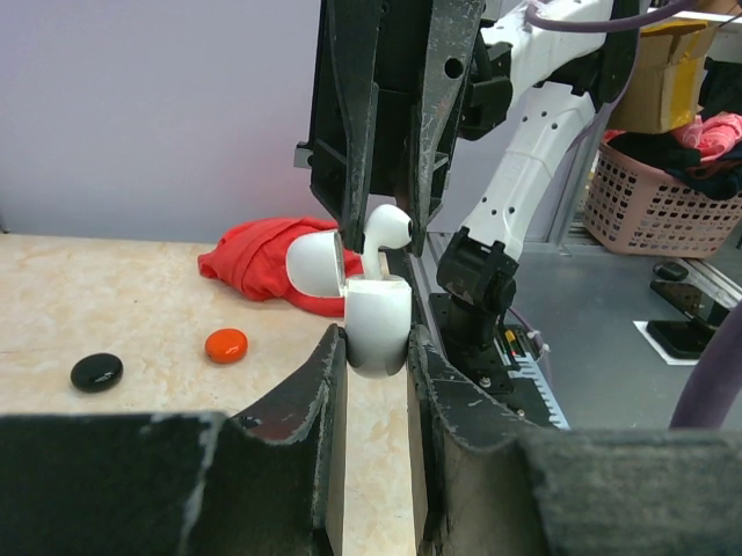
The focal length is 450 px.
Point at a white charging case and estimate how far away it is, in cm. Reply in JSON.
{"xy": [377, 324], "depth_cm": 12.9}
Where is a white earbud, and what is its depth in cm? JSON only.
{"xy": [387, 228], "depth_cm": 15.0}
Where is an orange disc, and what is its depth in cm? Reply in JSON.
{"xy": [225, 346], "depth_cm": 52.6}
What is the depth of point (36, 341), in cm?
52.9
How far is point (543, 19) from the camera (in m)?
0.370
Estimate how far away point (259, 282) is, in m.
0.610
